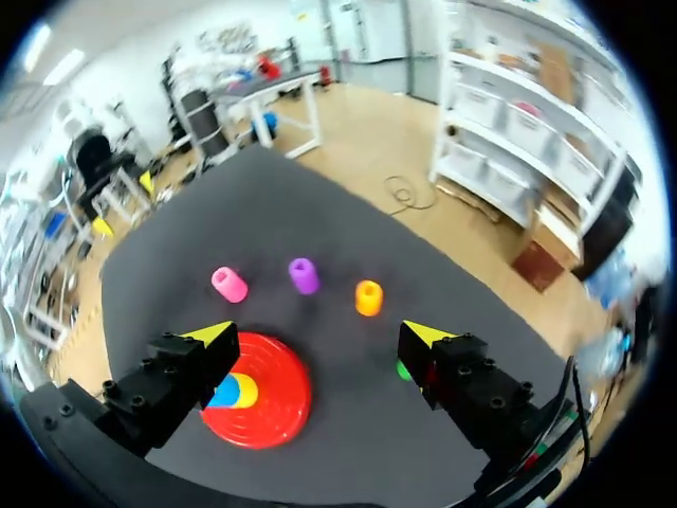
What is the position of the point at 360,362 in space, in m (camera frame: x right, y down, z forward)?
(0.045, 0.152, 0.266)

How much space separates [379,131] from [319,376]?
2.304 meters

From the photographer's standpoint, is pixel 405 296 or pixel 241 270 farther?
pixel 241 270

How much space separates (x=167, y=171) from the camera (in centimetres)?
230.8

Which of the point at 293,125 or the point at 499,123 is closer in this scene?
the point at 499,123

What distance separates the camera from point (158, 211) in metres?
0.532

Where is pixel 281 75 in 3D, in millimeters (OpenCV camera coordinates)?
(-332, -1286, 1291)

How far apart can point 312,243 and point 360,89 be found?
3789 millimetres

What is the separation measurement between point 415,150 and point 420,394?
2.013 metres

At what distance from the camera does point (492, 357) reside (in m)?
0.227

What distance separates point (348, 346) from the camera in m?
0.281

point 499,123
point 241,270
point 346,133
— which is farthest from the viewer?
point 346,133

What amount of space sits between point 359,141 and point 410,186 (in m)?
0.780

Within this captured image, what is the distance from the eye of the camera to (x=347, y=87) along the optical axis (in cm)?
316.4

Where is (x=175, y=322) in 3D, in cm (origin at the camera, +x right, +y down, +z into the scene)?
(-27.5, 13.7, 32.4)

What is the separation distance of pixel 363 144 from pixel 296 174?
5.407ft

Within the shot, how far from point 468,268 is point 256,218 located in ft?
3.883

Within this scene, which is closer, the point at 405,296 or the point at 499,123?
the point at 405,296

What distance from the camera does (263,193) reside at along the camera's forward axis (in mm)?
495

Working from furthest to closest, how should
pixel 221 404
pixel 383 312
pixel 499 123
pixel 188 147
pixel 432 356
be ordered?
pixel 188 147 > pixel 499 123 > pixel 383 312 > pixel 221 404 > pixel 432 356

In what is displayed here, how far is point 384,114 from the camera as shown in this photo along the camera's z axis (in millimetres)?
2302

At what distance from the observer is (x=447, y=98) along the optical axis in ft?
3.377

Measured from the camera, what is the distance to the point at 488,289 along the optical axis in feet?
0.944
